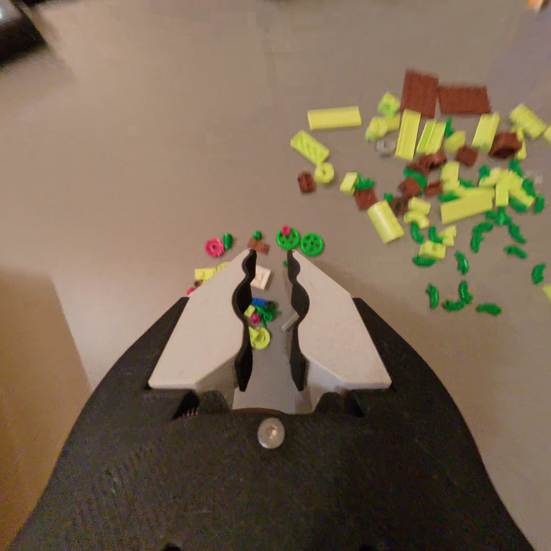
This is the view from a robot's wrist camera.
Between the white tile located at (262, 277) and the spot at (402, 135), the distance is 19 centimeters.
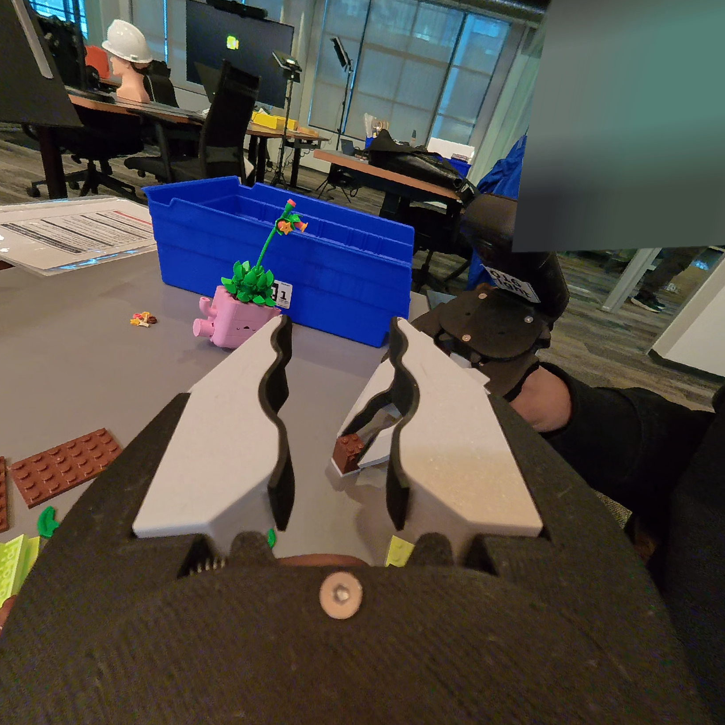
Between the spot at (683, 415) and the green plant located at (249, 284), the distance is 39 centimeters.
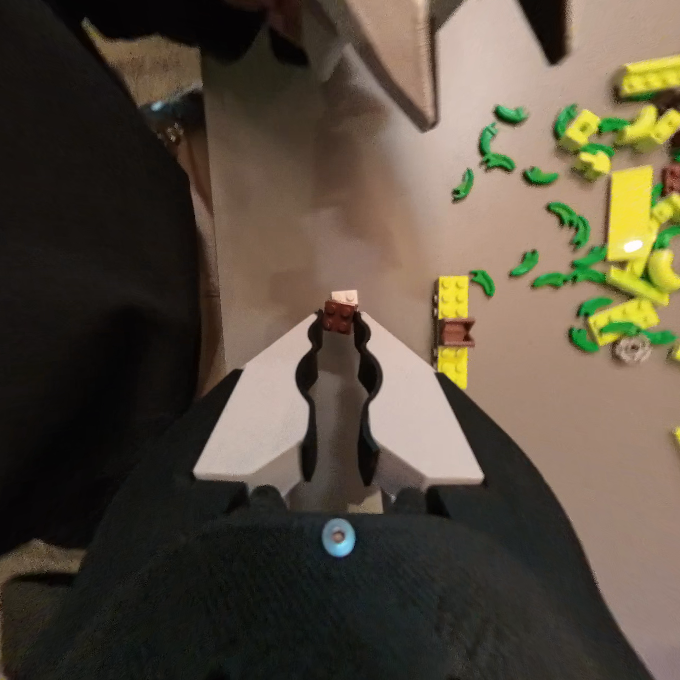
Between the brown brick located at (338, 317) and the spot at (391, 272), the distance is 5 centimeters.
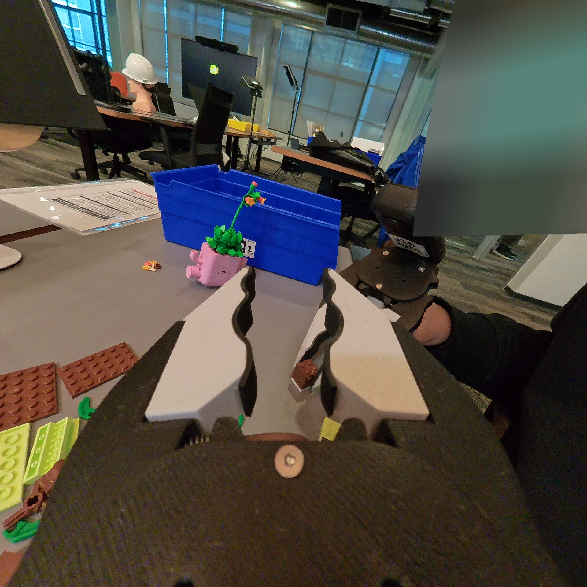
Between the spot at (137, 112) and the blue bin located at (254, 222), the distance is 233 centimeters.
